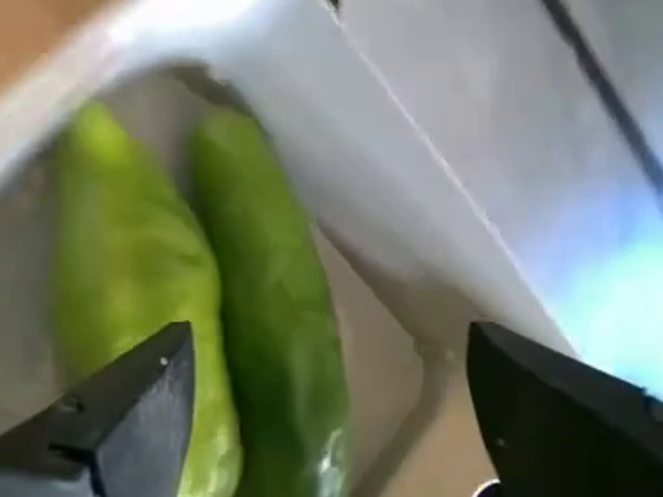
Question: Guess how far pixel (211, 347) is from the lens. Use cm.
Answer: approximately 16.3 cm

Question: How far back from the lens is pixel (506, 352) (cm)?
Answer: approximately 9.3 cm

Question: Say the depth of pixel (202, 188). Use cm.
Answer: approximately 18.2 cm

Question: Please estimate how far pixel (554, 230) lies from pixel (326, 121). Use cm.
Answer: approximately 150.8 cm

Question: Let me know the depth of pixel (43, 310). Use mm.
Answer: approximately 172 mm

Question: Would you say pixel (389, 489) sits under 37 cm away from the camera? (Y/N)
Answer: Y

